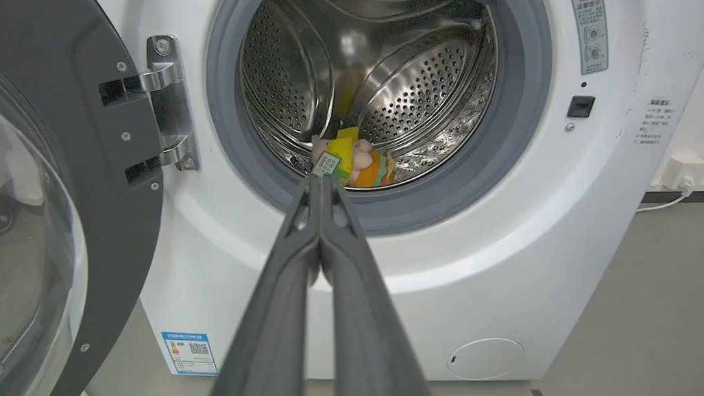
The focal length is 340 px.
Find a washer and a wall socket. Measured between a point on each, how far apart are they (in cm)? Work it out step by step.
Washer: at (184, 48), depth ≈ 31.9 cm
Wall socket: at (686, 165), depth ≈ 90.3 cm
Difference in the image plane ≈ 116.7 cm
Depth difference = 90.3 - 31.9 = 58.4 cm
Straight-line distance = √(difference in the image plane² + depth difference²) = √(116.7² + 58.4²) = 130.5 cm
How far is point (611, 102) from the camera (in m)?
0.32
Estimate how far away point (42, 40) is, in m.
0.22
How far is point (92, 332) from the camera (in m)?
0.29
